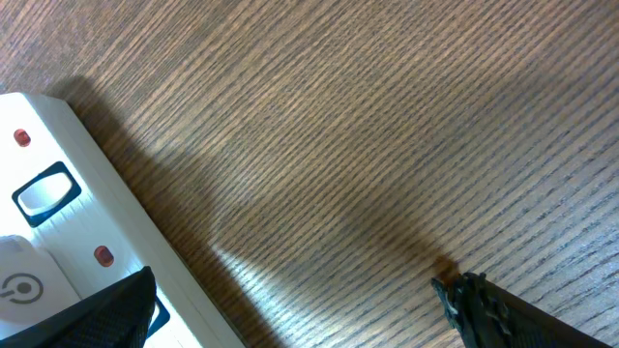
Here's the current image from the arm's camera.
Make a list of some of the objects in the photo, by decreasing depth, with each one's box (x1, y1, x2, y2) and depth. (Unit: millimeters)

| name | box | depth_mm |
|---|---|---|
| white plastic object | [18, 172, 72, 217] | 109 |
| white plastic object | [0, 93, 244, 348] | 107 |
| white plastic object | [0, 236, 79, 339] | 87 |

